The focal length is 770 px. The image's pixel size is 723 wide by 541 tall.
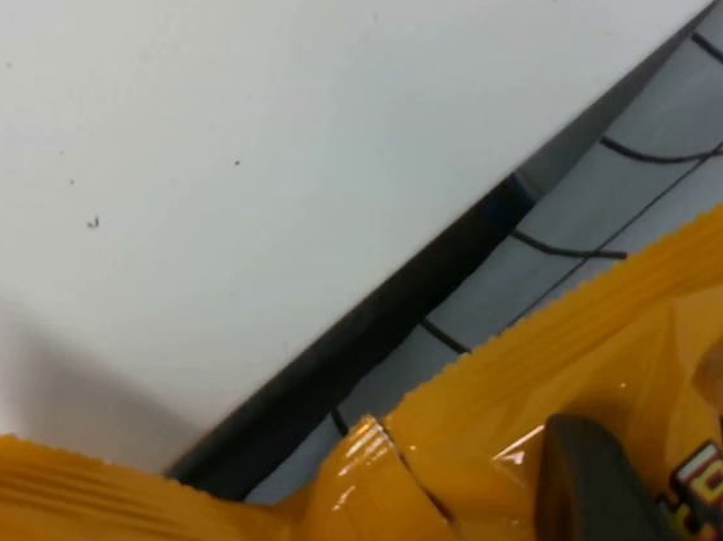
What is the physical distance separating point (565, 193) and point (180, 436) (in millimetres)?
108

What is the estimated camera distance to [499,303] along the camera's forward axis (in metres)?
0.187

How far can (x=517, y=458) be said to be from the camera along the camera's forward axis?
0.117 m

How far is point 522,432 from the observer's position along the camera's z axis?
0.381ft

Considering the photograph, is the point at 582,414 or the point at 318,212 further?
the point at 318,212

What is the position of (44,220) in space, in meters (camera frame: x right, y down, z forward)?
(-0.068, -0.011, 0.166)

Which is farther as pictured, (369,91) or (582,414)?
(369,91)

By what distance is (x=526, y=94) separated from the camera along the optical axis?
0.180m

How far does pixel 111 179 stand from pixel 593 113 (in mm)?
114

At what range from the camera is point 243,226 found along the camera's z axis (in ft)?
0.557

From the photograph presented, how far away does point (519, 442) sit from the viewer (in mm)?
116

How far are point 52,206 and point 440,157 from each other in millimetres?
86

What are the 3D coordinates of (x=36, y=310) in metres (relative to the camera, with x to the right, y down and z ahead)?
(-0.069, 0.008, 0.164)

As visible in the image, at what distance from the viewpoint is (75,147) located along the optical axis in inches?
6.64

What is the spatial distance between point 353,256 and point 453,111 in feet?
0.133

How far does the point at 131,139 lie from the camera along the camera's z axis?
0.557 feet

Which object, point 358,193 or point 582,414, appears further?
point 358,193

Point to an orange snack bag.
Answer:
(511,400)
